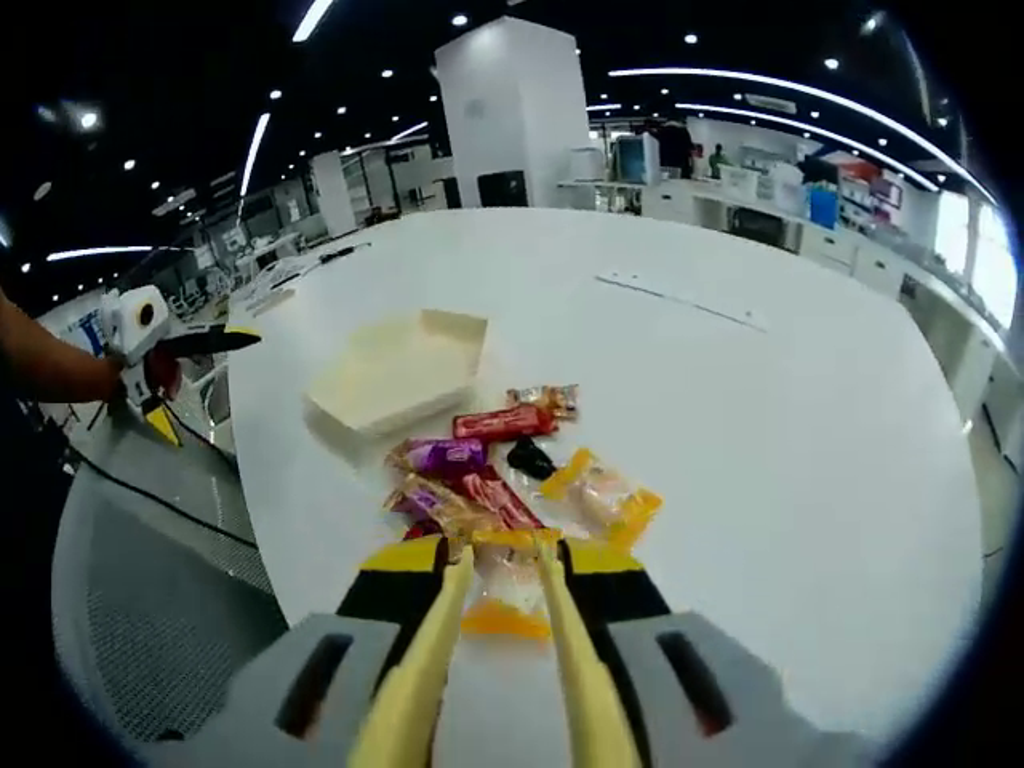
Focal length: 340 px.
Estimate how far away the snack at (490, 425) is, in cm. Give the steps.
Physical size ≈ 8.2 cm
Opposite edges: (452, 431), (552, 417)
Size in pixels = √((552 - 452)² + (431 - 417)²) = 101 px
Depth = focal length · physical size / size in pixels = 340 · 8.2 / 101 = 27.6 cm
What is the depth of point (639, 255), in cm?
61.2
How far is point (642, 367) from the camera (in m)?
0.33
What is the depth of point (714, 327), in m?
0.37
